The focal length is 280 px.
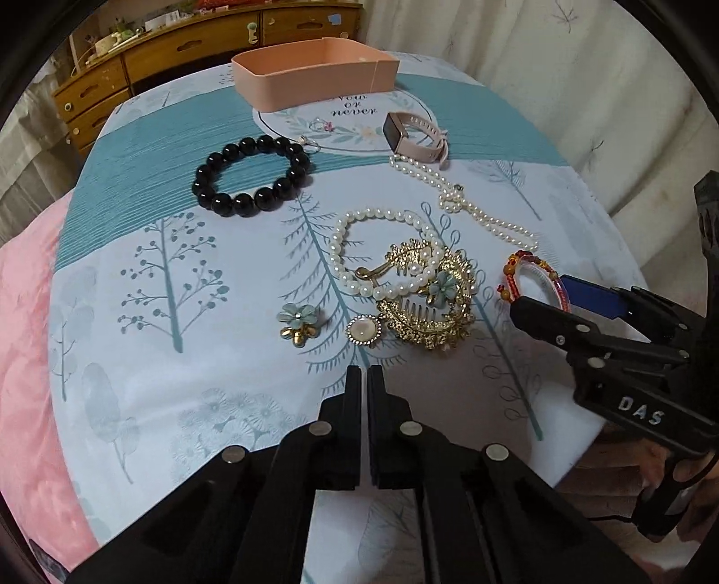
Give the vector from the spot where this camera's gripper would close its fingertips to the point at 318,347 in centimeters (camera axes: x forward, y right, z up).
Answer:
(1.6, -2.1, 1.2)

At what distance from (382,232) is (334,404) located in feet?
0.403

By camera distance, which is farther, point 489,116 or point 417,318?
point 489,116

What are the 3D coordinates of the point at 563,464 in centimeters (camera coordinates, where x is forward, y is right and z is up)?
(13.5, 15.1, -11.7)

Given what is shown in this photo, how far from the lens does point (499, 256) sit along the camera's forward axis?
19.1 centimetres

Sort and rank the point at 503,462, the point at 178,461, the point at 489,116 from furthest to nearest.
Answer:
the point at 489,116 > the point at 178,461 > the point at 503,462

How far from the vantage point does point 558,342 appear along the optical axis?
0.364 feet

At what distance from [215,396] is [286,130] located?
23.0 cm

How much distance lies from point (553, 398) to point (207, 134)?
37.5cm

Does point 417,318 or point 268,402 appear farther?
point 417,318

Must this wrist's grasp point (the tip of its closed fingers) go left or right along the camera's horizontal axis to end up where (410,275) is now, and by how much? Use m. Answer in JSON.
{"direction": "right", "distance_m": 0.033}

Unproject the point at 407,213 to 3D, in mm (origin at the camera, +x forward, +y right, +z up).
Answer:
(191, 36, 66)

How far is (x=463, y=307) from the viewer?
0.543 ft

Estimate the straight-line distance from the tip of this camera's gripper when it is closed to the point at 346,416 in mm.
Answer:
42

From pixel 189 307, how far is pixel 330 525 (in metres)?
0.146

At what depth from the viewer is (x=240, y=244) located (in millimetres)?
163

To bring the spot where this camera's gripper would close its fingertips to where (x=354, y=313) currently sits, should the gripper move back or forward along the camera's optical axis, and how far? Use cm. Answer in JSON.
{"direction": "forward", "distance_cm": 2.7}

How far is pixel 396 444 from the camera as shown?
0.077 meters

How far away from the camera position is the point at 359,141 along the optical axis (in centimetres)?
22.0

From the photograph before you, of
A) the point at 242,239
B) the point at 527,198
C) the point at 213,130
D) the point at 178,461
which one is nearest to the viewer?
the point at 178,461

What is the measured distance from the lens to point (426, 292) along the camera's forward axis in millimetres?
166

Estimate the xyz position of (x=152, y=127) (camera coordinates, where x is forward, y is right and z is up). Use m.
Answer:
(0.206, -0.242, 0.208)

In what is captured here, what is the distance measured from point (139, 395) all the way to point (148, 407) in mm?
10

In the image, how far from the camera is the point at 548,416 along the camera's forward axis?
148mm

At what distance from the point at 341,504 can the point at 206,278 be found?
0.493 ft

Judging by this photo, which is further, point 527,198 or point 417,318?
point 527,198

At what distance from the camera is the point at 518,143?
283 millimetres
